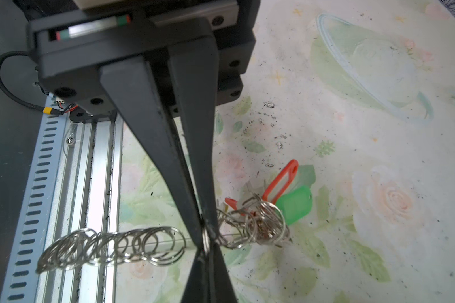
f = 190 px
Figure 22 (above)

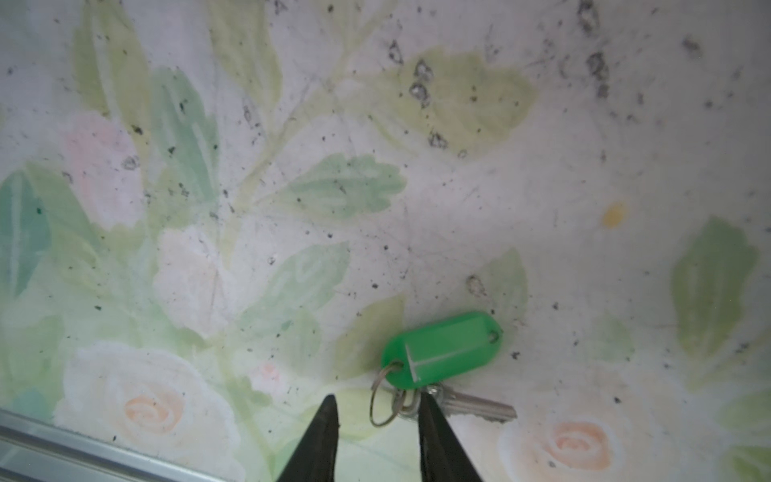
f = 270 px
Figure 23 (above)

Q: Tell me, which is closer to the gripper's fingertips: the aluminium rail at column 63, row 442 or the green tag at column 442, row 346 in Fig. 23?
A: green tag
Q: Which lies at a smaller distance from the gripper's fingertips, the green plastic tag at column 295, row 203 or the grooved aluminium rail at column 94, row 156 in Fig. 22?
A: green plastic tag
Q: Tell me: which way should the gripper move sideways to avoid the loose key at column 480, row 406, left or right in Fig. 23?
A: left
